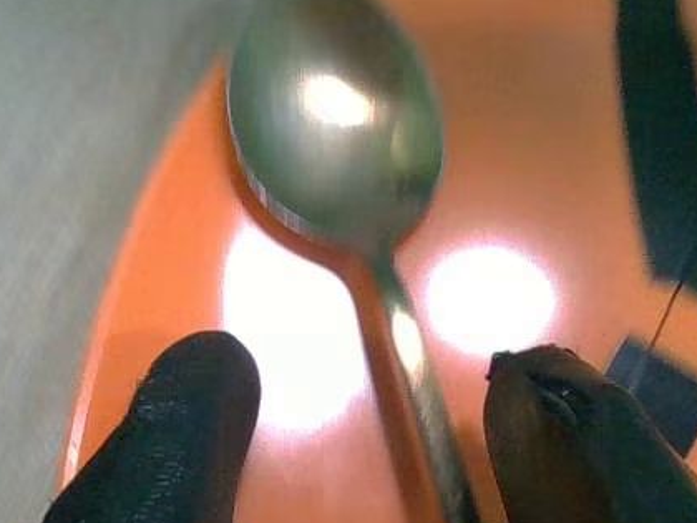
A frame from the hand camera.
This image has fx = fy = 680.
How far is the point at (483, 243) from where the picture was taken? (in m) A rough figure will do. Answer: 0.13 m.
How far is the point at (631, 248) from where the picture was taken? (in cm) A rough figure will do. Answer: 13 cm.
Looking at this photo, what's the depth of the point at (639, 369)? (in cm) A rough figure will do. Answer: 12 cm.
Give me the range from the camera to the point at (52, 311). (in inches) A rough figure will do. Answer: 5 in.
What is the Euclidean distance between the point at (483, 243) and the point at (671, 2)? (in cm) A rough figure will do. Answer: 7 cm.
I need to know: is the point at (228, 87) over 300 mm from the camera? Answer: Nope.
